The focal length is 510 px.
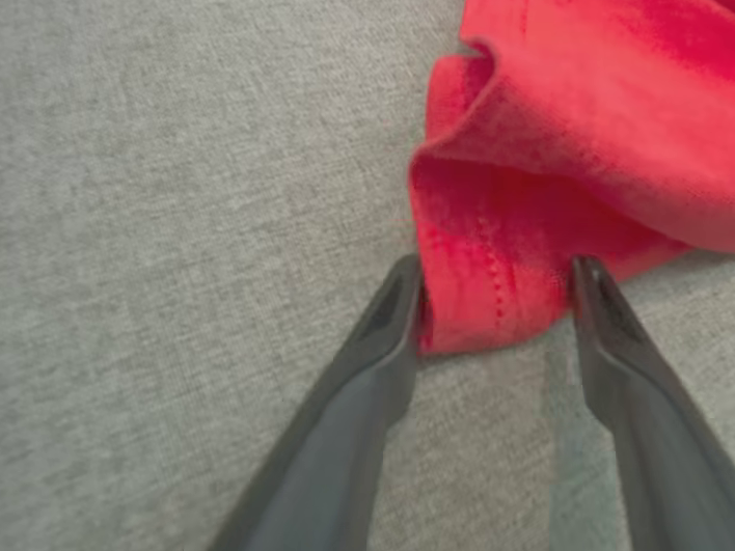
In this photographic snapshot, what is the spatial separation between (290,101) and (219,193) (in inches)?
1.19

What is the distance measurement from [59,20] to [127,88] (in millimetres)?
30

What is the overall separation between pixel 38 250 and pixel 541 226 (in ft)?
0.311

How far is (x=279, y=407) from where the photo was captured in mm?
95

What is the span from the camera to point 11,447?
3.59 inches

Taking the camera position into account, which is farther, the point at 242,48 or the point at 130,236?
the point at 242,48

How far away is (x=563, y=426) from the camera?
0.310ft

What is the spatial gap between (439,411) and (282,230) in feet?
0.157

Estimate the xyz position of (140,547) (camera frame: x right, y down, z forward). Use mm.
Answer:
(-33, 40, 86)

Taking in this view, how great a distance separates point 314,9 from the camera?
0.467ft

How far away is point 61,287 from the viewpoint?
0.103 metres

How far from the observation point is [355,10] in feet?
0.471

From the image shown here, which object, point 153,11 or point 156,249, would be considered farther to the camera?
point 153,11

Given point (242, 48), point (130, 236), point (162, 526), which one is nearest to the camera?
point (162, 526)

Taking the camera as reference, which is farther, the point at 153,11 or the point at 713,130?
the point at 153,11

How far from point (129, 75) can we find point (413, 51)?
6.9 cm

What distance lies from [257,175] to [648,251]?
0.288 ft

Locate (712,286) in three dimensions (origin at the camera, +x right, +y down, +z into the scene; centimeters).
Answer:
(8.3, 0.3, 10.9)

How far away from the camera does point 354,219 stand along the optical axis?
11.1 centimetres

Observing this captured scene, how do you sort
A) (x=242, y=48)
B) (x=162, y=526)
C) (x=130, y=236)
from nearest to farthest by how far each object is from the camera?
(x=162, y=526) → (x=130, y=236) → (x=242, y=48)

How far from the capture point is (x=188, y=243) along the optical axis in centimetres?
10.7

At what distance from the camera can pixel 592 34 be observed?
0.410 feet

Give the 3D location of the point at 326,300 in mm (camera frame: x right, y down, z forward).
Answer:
(-7, 5, 103)
